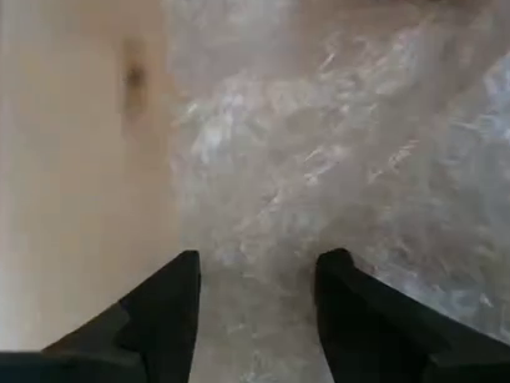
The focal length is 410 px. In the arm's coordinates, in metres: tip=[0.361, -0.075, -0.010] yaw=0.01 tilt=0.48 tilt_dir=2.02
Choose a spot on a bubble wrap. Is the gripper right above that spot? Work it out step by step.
Bubble wrap: pixel (380, 161)
Going straight down, the gripper lands at: (260, 273)
Error right in the image ≈ 0.030 m
Error up in the image ≈ 0.028 m
Image right, in the arm's axes = (cos(yaw), sin(yaw)) = (cos(0.01), sin(0.01)) = (1.000, 0.010)
Image up, in the arm's axes = (-sin(yaw), cos(yaw)) = (-0.010, 1.000)
Move = error right × image right + error up × image up = 0.030 × (1.000, 0.010) + 0.028 × (-0.010, 1.000) = (0.030, 0.028) m
Target = tip + move = (0.361, -0.075) + (0.030, 0.028) = (0.391, -0.047) m
Distance to move = √(0.030² + 0.028²) = 0.041 m
Lined up (within 0.02 m)? 0.041 ≥ 0.02, so no
